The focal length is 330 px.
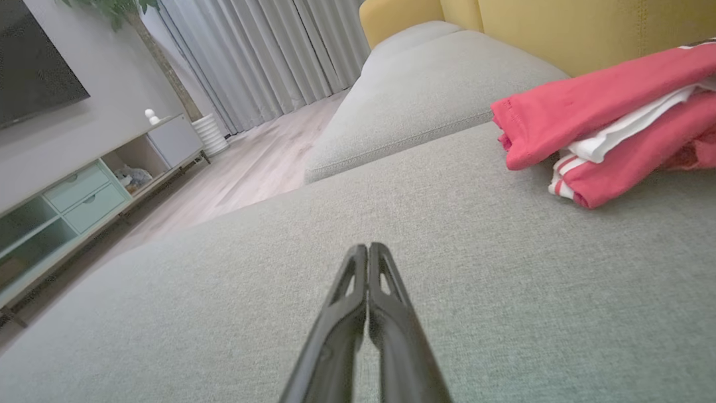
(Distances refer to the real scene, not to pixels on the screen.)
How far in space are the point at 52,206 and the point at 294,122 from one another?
6.174 feet

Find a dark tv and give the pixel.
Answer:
[0, 63]

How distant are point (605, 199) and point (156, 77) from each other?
387.1 cm

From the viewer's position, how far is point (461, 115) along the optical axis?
1.925 feet

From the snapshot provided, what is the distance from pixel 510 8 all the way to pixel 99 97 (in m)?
2.958

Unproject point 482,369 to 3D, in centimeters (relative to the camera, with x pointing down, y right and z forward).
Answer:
(8.3, 6.1, 15.3)

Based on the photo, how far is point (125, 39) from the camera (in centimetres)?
302.9

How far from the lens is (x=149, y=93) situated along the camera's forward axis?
308.5cm

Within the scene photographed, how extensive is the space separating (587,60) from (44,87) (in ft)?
9.699

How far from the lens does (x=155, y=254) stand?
0.475m

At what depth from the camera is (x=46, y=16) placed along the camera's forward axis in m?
2.386

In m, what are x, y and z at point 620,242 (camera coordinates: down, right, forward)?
(0.023, 0.151, 0.181)

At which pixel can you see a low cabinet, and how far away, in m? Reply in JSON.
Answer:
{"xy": [58, 215], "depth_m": 1.787}

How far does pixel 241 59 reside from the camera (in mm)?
3642

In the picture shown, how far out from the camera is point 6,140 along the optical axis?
1.919m

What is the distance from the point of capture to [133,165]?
265.3cm

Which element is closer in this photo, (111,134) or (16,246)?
(16,246)

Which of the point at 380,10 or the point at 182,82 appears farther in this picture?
the point at 182,82
